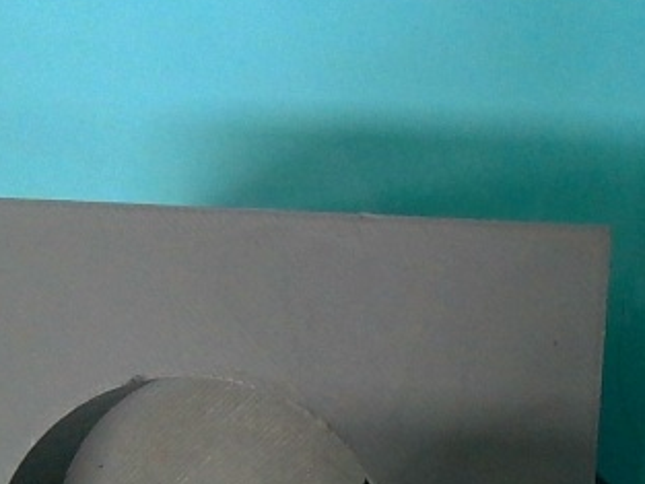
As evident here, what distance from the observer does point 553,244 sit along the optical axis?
0.084 m

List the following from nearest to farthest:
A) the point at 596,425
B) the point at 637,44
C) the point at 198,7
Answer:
the point at 596,425 < the point at 637,44 < the point at 198,7

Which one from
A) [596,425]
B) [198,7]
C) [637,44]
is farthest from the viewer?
[198,7]

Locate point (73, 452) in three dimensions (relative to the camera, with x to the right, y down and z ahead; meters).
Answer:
(-0.031, 0.026, 0.103)

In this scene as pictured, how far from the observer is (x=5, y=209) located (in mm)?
97

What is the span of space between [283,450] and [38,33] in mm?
159

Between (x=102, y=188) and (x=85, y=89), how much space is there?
1.03 inches

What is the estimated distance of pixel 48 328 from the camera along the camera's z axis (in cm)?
9.5

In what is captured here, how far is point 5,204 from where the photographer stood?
0.320 feet

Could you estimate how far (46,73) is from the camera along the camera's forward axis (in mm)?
217

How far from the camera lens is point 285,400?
8.9cm

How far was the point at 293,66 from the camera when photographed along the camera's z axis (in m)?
0.201

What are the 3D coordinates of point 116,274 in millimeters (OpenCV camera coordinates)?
(-23, 4, 94)

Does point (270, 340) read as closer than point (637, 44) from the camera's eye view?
Yes

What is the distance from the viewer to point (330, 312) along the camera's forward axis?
3.47 inches

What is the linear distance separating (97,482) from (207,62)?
0.417ft

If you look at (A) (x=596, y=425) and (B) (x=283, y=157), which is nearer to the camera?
(A) (x=596, y=425)

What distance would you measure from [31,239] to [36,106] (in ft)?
0.427

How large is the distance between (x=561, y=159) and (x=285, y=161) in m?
0.064

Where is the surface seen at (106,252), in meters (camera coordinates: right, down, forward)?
(-0.024, 0.001, 0.094)

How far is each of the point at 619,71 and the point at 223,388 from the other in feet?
0.420

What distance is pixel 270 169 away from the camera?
0.198 metres

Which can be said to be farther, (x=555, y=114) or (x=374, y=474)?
(x=555, y=114)
